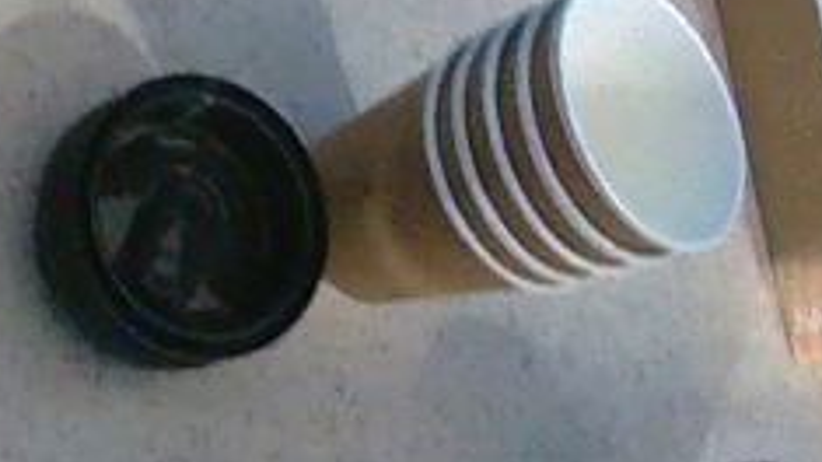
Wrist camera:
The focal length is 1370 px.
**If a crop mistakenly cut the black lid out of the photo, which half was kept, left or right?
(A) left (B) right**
B

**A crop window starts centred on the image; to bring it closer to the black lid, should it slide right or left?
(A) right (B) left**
B

